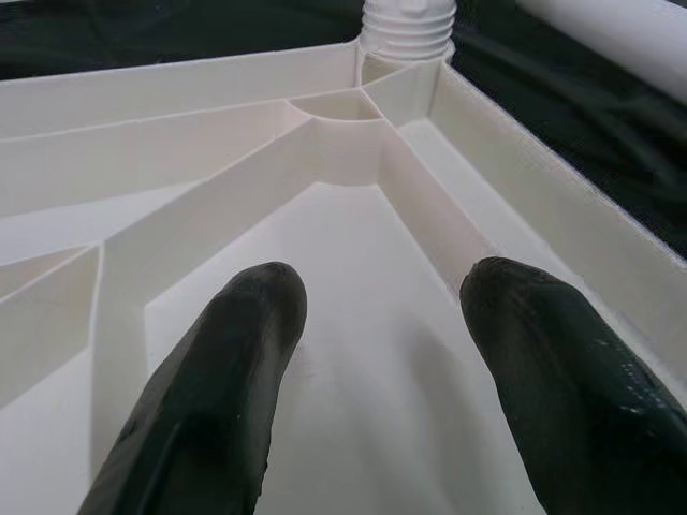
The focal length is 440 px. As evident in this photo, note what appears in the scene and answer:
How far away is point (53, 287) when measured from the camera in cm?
11.9

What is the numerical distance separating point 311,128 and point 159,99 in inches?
2.94

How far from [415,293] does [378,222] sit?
0.131ft

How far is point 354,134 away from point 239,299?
12.2 centimetres

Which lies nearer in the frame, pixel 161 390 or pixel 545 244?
pixel 161 390

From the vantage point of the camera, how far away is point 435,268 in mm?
159

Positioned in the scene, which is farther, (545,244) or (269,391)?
(545,244)

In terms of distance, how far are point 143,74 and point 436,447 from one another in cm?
18.7

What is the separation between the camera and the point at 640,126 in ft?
0.78

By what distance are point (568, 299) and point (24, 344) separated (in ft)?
0.44

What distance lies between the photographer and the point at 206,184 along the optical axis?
153 mm

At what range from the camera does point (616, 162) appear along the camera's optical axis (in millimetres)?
210

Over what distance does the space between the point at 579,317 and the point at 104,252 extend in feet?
0.41

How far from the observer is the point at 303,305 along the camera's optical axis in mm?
100

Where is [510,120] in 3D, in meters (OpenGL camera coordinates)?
(0.070, 0.059, -0.187)

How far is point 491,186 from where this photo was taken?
7.93 inches

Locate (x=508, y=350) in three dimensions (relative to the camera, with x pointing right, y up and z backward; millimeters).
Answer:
(29, -17, -80)

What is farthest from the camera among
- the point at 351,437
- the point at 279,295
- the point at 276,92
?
the point at 276,92

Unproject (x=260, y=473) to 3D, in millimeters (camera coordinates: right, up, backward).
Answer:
(-14, -34, -69)

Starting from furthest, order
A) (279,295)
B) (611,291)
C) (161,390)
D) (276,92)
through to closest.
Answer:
(276,92) → (611,291) → (279,295) → (161,390)

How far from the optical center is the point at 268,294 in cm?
8.0

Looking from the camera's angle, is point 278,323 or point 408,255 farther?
point 408,255

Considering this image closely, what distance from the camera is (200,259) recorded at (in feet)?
0.53
